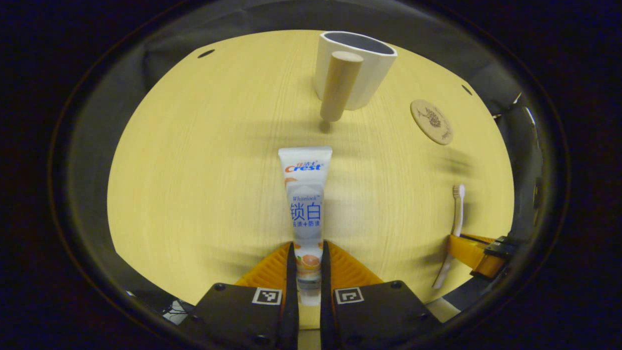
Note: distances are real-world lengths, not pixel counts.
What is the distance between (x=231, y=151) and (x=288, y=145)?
2.73 inches

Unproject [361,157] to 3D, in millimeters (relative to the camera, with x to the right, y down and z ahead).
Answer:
(60, -23, 180)

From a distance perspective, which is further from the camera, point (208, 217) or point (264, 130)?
point (264, 130)

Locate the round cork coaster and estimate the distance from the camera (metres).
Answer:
[431, 121], 0.203 metres

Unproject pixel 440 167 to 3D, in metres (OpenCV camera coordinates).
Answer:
(0.207, -0.014, 0.190)

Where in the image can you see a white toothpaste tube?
[305,196]

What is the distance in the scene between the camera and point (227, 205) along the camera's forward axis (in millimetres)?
154

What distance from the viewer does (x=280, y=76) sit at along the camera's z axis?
0.209 m

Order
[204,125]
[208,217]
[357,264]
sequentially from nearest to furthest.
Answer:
[357,264] → [208,217] → [204,125]

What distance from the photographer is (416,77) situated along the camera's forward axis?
253mm

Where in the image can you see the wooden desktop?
(199,171)

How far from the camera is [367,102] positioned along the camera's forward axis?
19.8 centimetres

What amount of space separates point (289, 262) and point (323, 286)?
4.1cm

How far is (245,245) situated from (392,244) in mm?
170

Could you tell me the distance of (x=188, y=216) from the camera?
145 mm

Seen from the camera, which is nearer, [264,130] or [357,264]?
[357,264]

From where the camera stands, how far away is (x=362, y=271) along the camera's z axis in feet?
0.294

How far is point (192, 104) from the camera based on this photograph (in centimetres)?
18.8

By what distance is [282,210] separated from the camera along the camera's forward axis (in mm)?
158

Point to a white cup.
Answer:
(361,70)

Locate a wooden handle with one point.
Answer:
(340, 86)

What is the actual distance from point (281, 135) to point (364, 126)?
0.358ft
